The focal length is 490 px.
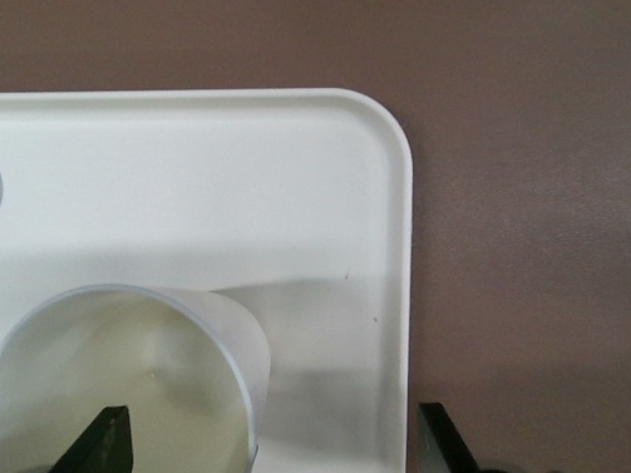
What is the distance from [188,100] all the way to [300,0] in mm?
66

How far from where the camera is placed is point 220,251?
21.0 cm

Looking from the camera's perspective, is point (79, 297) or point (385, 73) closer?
point (79, 297)

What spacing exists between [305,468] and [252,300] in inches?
2.93

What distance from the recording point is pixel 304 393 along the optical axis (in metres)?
0.206

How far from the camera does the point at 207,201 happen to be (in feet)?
0.693

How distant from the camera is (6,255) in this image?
0.219 m

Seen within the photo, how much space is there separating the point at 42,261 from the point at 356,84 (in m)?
0.162

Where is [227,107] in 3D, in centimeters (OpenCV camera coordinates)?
(-3.8, -5.6, 20.9)

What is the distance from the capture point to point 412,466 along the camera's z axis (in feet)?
0.670

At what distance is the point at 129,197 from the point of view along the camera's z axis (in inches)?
8.44

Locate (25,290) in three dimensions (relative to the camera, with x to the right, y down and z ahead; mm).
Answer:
(-133, 25, 218)

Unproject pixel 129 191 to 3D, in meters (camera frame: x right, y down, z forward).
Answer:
(-0.083, -0.020, 0.214)

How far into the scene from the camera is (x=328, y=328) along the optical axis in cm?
20.5

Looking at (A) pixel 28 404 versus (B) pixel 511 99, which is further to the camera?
(B) pixel 511 99

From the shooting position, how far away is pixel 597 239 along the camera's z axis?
0.200 m

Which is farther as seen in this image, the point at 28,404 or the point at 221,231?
the point at 221,231

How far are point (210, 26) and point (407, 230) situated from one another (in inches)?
4.93

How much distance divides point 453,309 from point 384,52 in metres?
0.113

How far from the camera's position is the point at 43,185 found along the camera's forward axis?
0.716 ft

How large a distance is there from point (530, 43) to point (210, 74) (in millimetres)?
138
